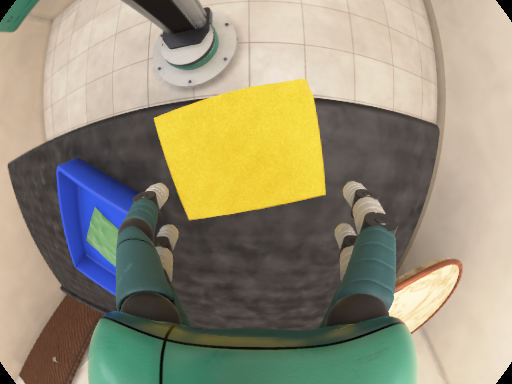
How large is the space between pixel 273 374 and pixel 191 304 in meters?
0.480

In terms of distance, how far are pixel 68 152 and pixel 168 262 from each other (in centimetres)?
37.8

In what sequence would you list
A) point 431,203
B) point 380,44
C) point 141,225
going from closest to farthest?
point 141,225, point 380,44, point 431,203

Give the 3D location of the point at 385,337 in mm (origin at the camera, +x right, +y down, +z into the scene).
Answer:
(26, 29, 22)

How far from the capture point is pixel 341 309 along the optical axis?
3.8 cm

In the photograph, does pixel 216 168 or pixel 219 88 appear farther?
pixel 219 88

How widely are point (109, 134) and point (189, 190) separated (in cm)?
17.4

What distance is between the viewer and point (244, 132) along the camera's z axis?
232 mm

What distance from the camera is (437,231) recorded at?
0.896 m

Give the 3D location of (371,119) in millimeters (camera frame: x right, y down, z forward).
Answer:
(168, -106, 219)

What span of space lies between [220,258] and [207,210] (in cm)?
10.2

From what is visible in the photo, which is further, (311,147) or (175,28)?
(175,28)

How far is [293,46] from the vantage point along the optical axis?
76.0 cm

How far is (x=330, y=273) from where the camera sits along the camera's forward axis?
336mm

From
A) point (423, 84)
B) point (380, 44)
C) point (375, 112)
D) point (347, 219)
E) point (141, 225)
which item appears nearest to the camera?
point (141, 225)

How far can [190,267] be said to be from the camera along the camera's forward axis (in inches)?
13.05

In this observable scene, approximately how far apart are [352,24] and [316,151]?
113.6cm

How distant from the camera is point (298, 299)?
14.61 inches

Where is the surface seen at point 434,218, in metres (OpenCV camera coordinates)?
(1.372, 0.204, 0.942)

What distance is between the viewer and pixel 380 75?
30.87 inches

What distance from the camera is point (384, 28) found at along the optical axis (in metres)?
0.638

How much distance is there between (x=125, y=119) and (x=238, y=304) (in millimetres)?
439

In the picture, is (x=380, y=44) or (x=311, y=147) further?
(x=380, y=44)
